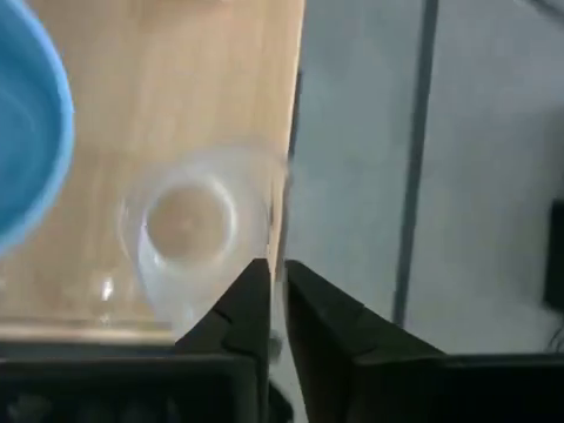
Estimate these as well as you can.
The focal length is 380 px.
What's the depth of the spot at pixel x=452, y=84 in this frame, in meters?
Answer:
1.7 meters.
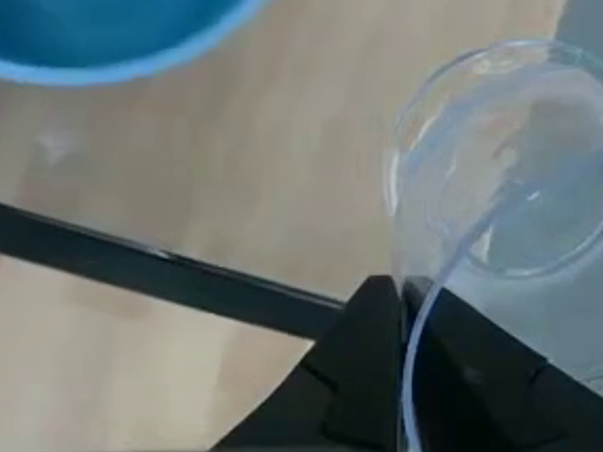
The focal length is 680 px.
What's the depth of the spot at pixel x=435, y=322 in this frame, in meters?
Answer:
0.1 meters.
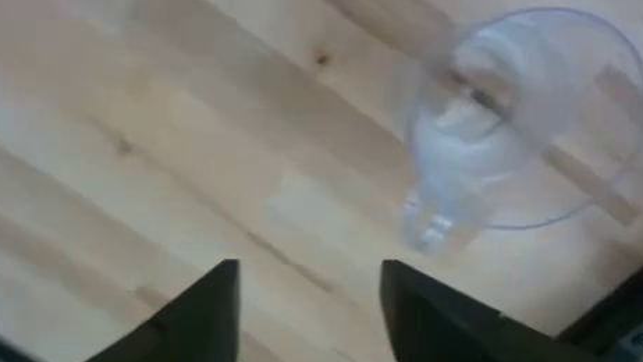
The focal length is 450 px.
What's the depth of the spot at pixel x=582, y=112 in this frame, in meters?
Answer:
0.2 meters.
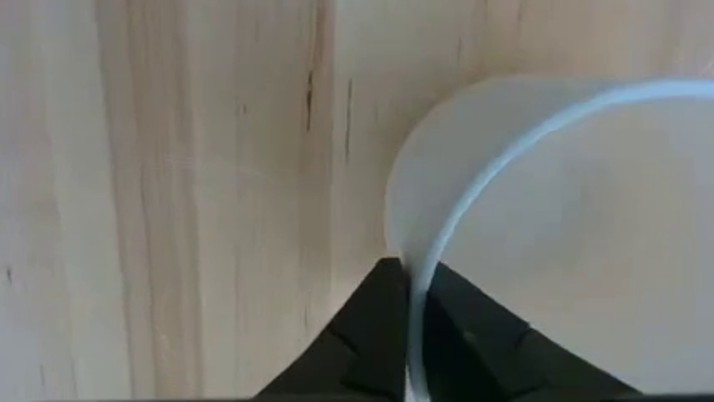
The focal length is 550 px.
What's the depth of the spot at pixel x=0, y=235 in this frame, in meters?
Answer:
0.2 meters.
